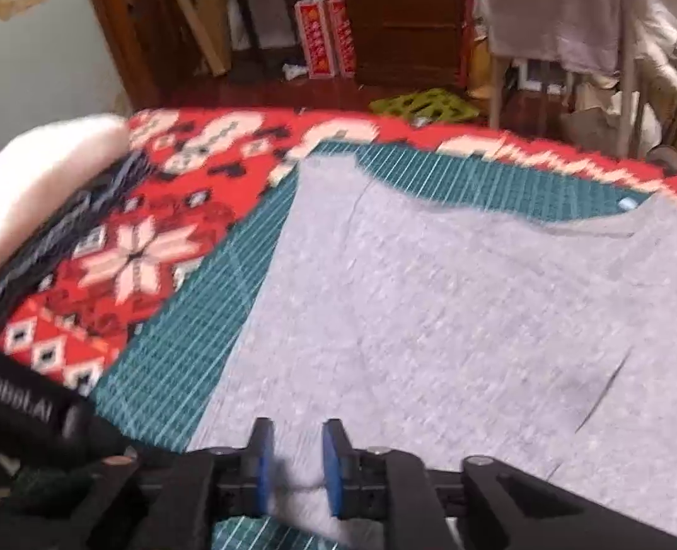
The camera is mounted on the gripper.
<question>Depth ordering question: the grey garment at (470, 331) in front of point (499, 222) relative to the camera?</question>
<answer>yes</answer>
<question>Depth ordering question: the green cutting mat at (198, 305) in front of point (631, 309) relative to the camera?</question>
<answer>no</answer>
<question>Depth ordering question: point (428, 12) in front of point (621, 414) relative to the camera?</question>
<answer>no</answer>
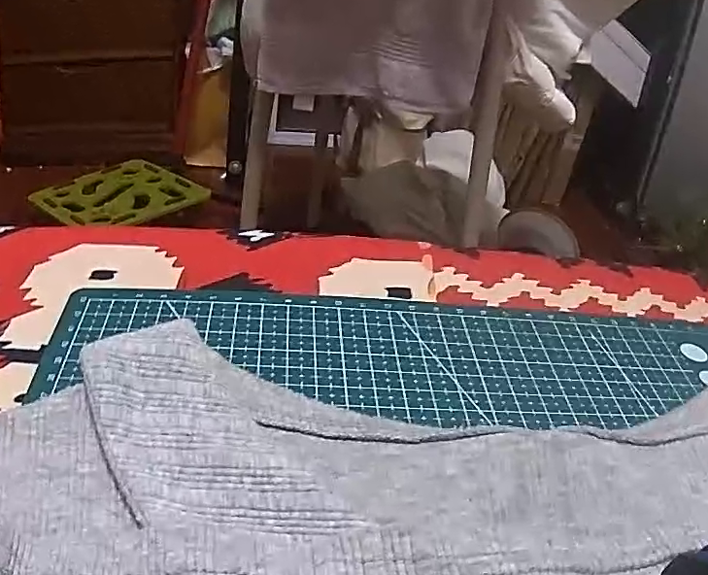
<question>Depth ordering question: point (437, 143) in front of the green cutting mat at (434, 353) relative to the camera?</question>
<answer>no</answer>
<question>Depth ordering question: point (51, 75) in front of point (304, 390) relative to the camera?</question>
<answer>no</answer>
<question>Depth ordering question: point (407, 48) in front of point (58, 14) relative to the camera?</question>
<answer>yes</answer>
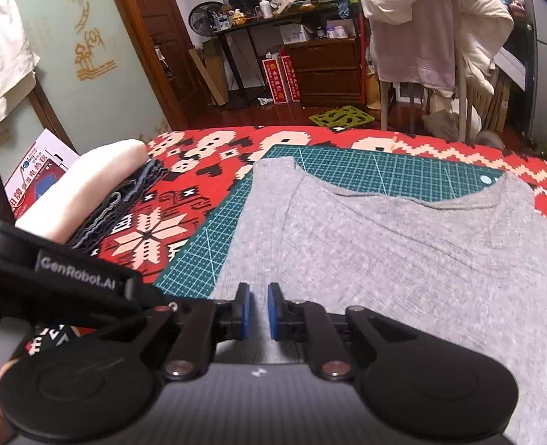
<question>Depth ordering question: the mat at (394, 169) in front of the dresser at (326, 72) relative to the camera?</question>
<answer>yes</answer>
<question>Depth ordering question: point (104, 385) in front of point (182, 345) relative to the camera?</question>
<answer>yes</answer>
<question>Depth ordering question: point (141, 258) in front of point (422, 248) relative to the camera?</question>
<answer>no</answer>
